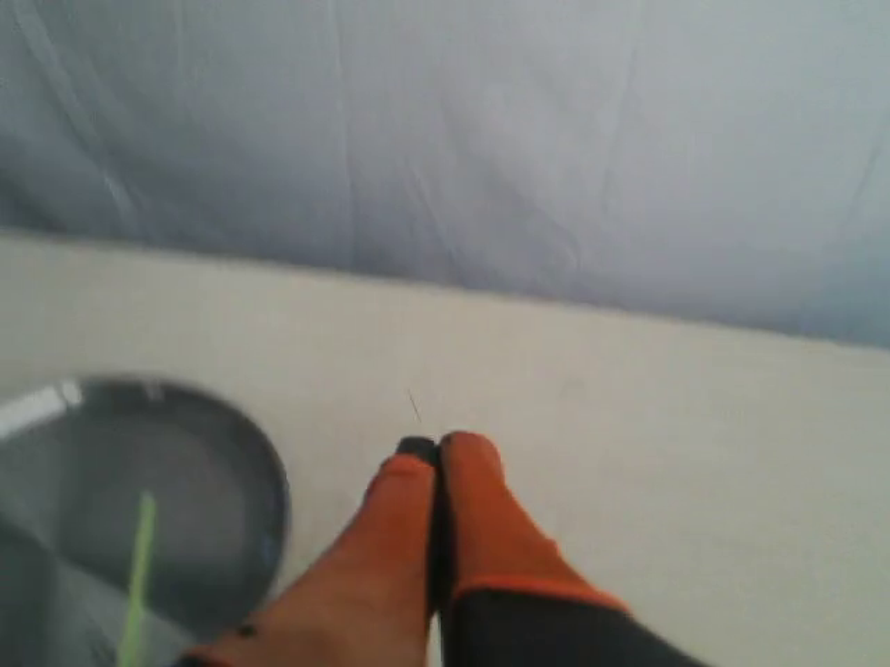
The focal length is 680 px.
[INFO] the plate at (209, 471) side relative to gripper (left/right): Left.
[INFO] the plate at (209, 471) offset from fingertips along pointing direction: 27.8 cm.
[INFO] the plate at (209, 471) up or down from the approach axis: Down.
